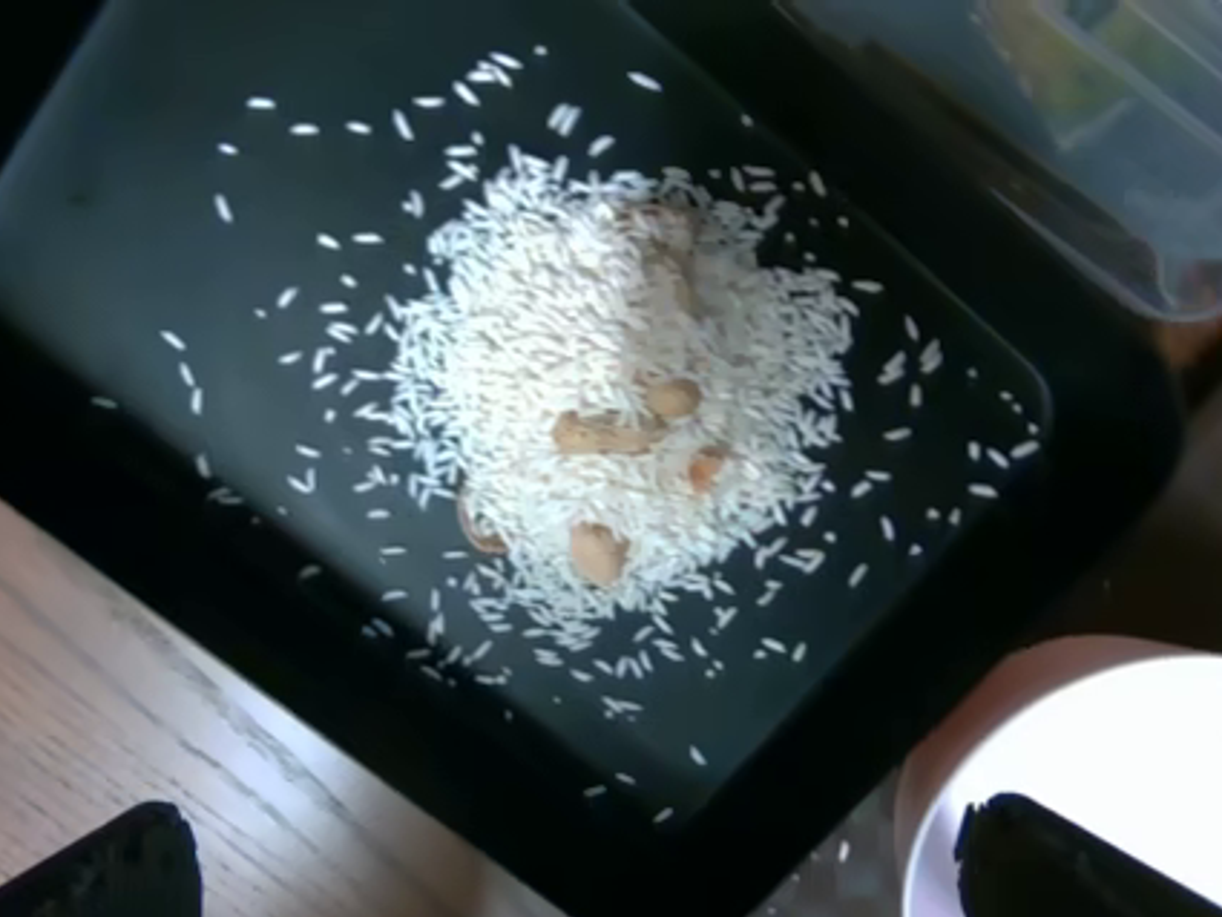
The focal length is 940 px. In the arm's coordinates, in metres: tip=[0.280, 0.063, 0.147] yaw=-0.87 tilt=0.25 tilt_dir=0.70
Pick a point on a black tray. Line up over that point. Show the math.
Black tray: at (1, 234)
Spot straight below the gripper: (570, 532)
Offset right in the image ~ -0.145 m
Offset up in the image ~ 0.075 m
Image right, in the arm's axes = (cos(yaw), sin(yaw)) = (cos(-0.87), sin(-0.87)) = (0.645, -0.764)
Image up, in the arm's axes = (-sin(yaw), cos(yaw)) = (0.764, 0.645)
Move = offset right * image right + offset up * image up = -0.145 * (0.645, -0.764) + 0.075 * (0.764, 0.645) = (-0.036, 0.159) m
Goal = tip + move = (0.280, 0.063) + (-0.036, 0.159) = (0.244, 0.222) m
Distance to move = sqrt((-0.036)**2 + 0.159**2) = 0.163 m
Lined up already (within 0.02 m)? 0.163 >= 0.02, so no
